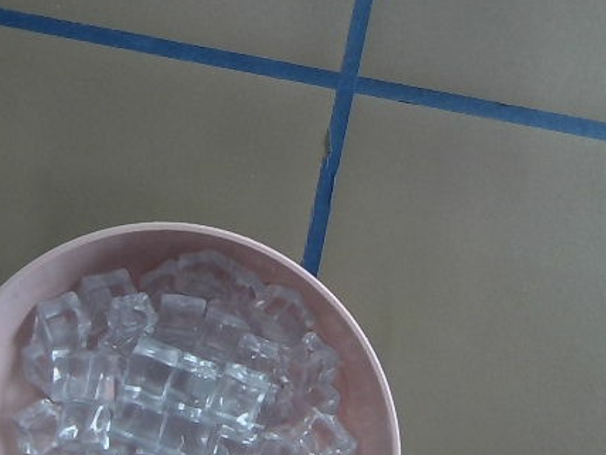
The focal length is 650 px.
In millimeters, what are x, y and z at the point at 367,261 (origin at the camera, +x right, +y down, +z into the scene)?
(37, 19, 378)

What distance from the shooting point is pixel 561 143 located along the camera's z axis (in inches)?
15.01

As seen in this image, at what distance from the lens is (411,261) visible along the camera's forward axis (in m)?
0.379

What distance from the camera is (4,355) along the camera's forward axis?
314 millimetres

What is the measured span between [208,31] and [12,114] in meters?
0.124

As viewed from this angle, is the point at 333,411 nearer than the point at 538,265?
Yes

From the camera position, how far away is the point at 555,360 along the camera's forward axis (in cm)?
38.1

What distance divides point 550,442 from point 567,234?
11.9 cm

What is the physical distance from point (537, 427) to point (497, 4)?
0.244m

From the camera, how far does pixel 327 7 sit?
37.9 centimetres

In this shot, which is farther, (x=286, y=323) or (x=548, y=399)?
(x=548, y=399)

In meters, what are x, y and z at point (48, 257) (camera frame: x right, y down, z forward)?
(-0.109, 0.013, 0.279)

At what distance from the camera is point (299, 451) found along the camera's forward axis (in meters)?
0.329

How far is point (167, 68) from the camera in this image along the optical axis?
377 millimetres

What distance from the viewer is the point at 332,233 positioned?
1.240 ft

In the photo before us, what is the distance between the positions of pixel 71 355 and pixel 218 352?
71mm

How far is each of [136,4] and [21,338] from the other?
0.647ft

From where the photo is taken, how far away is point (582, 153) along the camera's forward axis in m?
0.381

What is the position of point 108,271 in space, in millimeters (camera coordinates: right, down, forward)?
(-98, 22, 328)

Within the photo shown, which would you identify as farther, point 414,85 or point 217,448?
point 414,85
